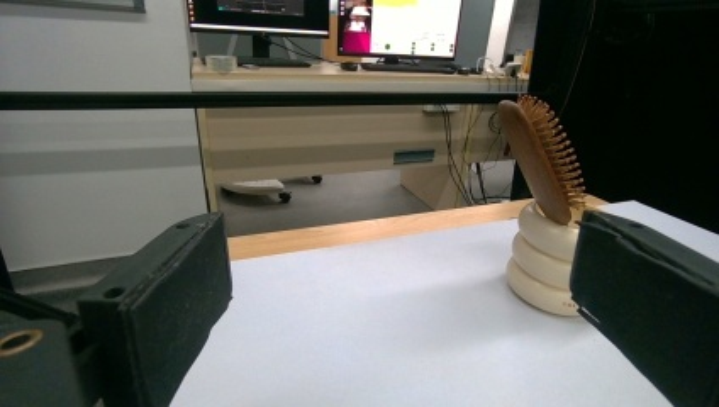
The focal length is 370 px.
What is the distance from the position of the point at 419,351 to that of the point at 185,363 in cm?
28.9

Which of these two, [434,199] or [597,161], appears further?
[434,199]

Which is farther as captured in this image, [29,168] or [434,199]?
[434,199]

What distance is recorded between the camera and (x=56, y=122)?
1160 mm

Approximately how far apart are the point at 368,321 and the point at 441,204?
5.542ft

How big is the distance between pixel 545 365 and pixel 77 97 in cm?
110.8

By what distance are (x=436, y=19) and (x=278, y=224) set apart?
1261 millimetres

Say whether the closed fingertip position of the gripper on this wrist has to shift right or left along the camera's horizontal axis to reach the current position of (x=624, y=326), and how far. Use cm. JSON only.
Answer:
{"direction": "right", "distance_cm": 4.6}

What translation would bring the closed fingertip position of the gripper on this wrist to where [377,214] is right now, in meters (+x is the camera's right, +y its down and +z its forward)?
(0.081, 0.049, 1.851)

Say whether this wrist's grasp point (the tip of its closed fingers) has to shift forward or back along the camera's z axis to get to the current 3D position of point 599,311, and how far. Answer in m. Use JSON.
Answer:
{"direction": "back", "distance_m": 0.030}

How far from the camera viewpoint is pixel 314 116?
146.6 centimetres

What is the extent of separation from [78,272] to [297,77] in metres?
1.087

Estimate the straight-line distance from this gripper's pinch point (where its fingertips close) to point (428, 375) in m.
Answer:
0.240

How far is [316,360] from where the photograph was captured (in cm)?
31.4

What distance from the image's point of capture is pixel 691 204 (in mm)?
1247

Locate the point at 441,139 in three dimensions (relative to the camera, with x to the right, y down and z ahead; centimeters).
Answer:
(38.2, -29.9, 172.4)

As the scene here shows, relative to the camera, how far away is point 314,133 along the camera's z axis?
4.925 ft

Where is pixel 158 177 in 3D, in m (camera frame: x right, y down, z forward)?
(-0.728, -0.096, 1.322)

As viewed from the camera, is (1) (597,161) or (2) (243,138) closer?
(2) (243,138)

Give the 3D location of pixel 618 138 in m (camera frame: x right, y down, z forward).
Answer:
(1.030, -0.262, 1.459)

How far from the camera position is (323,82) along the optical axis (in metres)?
1.393

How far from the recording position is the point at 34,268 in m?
1.298

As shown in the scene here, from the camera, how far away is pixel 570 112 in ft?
4.718

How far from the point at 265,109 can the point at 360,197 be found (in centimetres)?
89.9

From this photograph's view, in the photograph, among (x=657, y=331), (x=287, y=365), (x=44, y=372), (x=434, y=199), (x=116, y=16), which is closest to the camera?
(x=44, y=372)

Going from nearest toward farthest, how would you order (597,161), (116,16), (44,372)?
(44,372)
(116,16)
(597,161)

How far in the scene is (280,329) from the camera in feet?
1.131
